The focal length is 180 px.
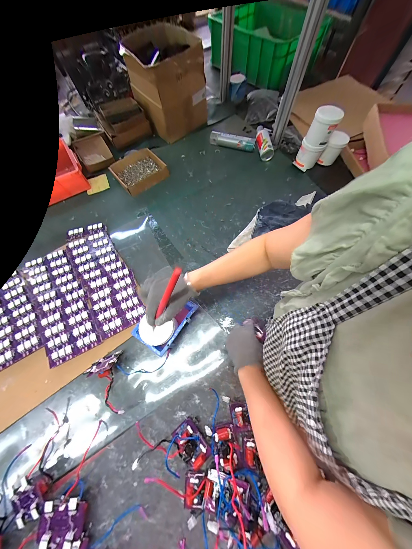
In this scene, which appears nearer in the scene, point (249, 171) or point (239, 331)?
point (239, 331)

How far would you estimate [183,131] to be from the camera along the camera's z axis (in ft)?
3.13

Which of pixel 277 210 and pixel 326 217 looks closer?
pixel 326 217

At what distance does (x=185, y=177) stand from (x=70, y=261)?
0.61 metres

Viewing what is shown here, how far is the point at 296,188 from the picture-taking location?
774 millimetres

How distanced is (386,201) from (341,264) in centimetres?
6.5

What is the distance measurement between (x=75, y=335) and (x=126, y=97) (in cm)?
114.7

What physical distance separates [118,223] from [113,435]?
2.352 feet

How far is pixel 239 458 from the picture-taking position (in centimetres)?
44.5

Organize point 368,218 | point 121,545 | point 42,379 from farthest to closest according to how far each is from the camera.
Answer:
1. point 42,379
2. point 121,545
3. point 368,218

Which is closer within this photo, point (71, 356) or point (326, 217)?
point (326, 217)

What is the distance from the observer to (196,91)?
0.84 metres

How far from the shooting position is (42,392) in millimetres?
518

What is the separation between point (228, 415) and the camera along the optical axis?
489 mm

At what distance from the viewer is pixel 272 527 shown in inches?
12.48

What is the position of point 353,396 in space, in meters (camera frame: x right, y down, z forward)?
(0.150, 0.125, 0.182)

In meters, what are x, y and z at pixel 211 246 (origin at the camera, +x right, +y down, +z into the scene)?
(0.022, -0.108, 0.691)

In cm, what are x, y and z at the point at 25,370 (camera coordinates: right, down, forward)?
(-54.1, 28.7, 53.4)

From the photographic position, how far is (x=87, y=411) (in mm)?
511

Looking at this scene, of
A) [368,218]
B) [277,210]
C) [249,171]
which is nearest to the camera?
[368,218]

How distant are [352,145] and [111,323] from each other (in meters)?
1.22

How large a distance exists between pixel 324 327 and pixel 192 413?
1.528 feet

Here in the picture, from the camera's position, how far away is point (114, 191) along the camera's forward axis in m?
0.82
